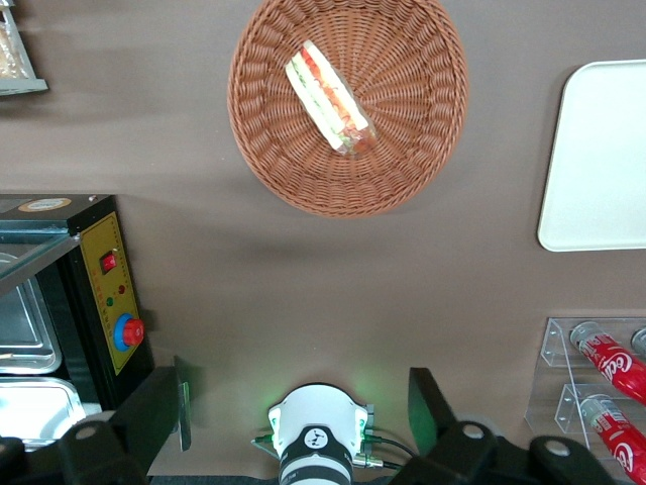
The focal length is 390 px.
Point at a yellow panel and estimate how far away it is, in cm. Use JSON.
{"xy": [106, 293], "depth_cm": 56.2}
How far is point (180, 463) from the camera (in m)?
0.820
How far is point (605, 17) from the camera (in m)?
0.486
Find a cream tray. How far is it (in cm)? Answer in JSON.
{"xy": [601, 152], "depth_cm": 54.9}
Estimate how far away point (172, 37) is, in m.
0.502
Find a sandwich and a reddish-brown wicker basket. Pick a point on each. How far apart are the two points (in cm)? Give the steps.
Sandwich: at (328, 96), depth ≈ 43.8 cm
Reddish-brown wicker basket: at (273, 152), depth ≈ 53.5 cm
Difference across the image ≈ 8.5 cm
Depth difference = 53.5 − 43.8 = 9.7 cm
Total distance = √(difference across the image² + depth difference²) = √(8.5² + 9.7²) = 12.9 cm
